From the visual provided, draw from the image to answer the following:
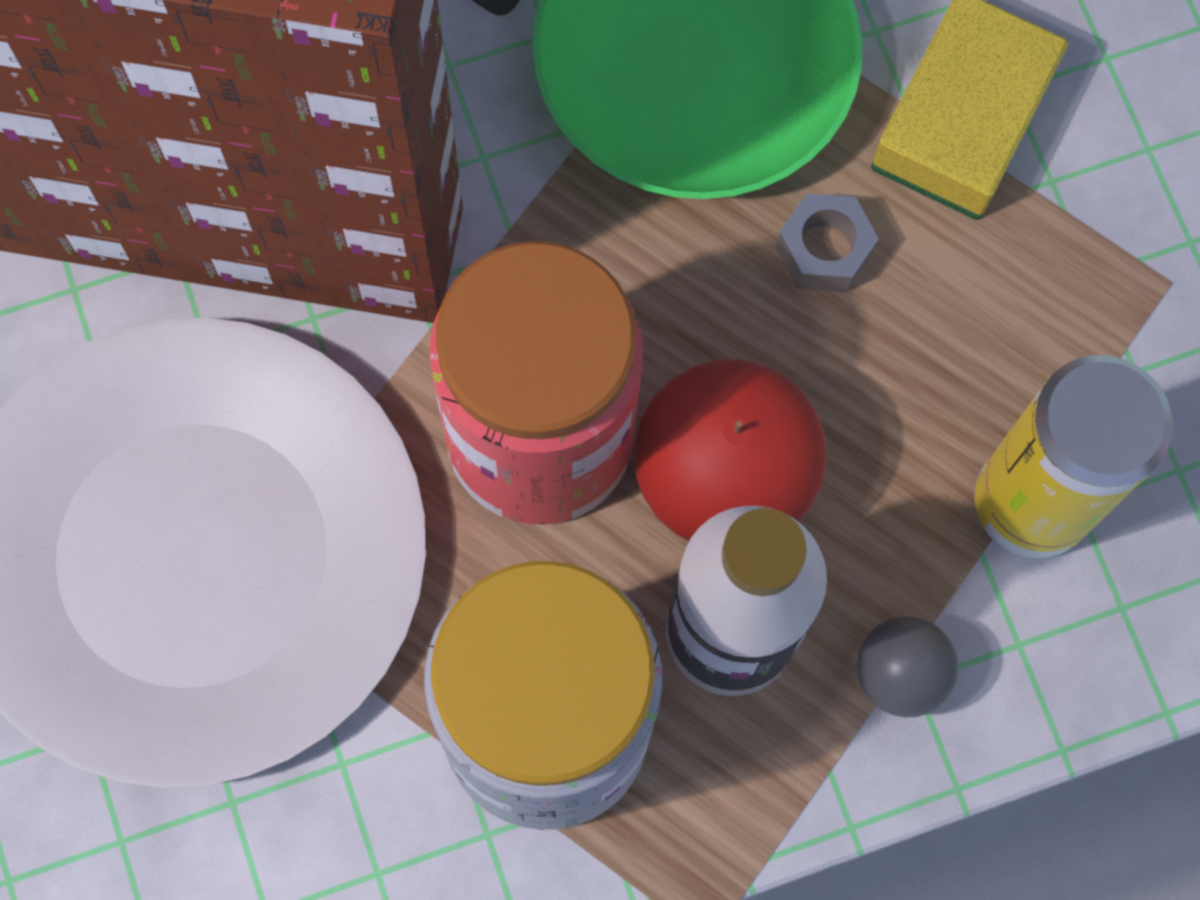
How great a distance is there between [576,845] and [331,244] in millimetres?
273

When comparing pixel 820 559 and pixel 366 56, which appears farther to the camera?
pixel 820 559

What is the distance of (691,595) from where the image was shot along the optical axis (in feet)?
2.648

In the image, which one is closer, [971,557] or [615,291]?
[615,291]

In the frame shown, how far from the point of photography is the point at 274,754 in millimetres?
888

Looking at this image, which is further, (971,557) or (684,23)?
(684,23)

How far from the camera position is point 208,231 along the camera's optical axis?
892 mm

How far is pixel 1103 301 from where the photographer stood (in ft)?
3.177

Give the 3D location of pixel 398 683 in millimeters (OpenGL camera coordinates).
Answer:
(-87, -101, -917)

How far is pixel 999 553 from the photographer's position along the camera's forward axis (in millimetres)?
938

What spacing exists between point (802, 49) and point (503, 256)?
24.5 centimetres

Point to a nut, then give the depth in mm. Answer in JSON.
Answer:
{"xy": [837, 218], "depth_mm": 964}

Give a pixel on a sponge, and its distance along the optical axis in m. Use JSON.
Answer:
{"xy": [968, 105], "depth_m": 0.958}

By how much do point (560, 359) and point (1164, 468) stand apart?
0.307m

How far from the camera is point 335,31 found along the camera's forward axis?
0.685 metres

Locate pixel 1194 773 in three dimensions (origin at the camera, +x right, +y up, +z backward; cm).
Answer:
(50.1, -27.3, -179.2)

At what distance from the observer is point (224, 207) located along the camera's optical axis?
0.860 metres

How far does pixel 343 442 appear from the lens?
0.932m

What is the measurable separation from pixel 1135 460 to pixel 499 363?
245 millimetres
